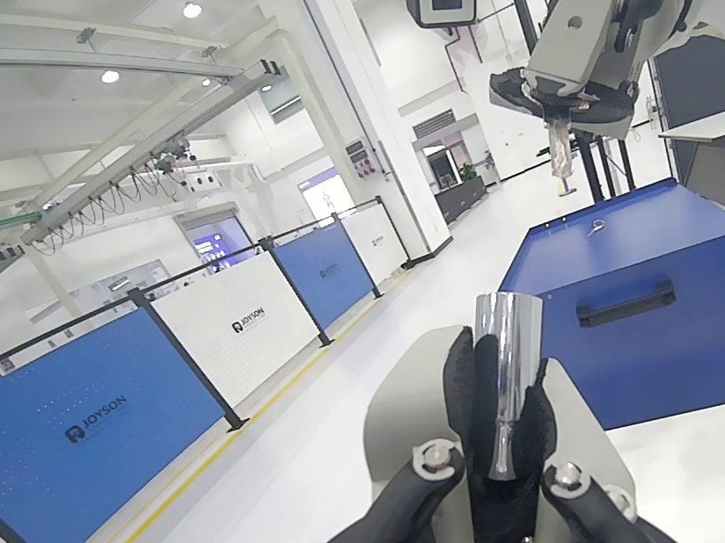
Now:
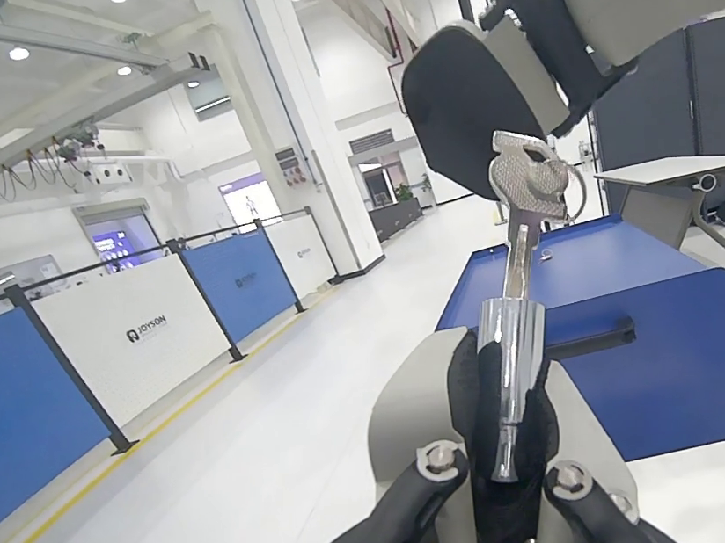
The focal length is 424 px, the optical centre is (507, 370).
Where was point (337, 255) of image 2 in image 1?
[408, 240]
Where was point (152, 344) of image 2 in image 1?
[254, 334]
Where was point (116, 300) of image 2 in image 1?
[220, 297]
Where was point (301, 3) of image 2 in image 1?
out of view
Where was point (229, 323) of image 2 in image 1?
[316, 311]
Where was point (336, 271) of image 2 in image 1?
[408, 255]
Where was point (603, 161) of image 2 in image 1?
[669, 117]
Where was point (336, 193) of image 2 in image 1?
[403, 180]
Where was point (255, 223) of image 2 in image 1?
[332, 217]
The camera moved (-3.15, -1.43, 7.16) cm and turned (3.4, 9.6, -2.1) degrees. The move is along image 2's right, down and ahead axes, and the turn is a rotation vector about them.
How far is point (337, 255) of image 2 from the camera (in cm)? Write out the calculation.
Same point in image 1: (408, 240)
Lens distortion: small
With the camera's turn undone = (408, 240) rotated by (-3.4, -9.6, 2.1) degrees = (336, 256)
Parallax in x = 336 - 337 = -1 px, too small to triangulate
Depth ≈ 614.1 cm
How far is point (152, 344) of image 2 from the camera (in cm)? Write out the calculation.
Same point in image 1: (254, 334)
Lens distortion: too large to triangulate
Depth ≈ 317.7 cm
